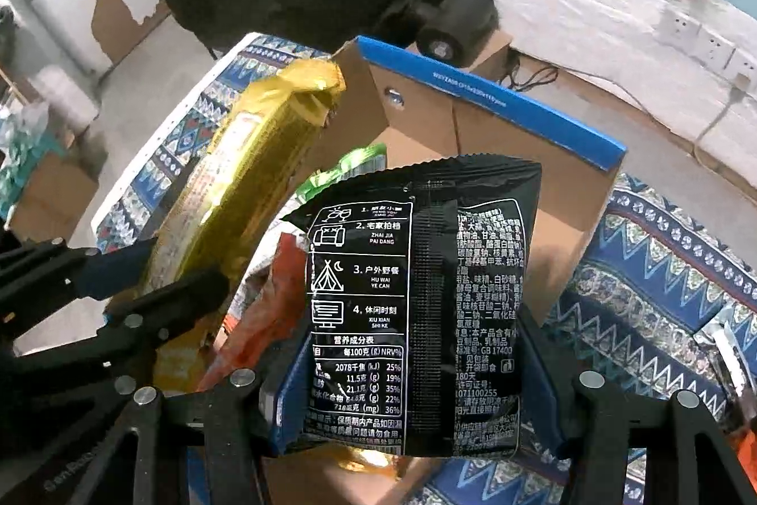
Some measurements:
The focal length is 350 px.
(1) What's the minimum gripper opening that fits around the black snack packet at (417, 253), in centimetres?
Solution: 5.9 centimetres.
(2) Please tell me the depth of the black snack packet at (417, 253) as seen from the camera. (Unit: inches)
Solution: 3.8 inches.
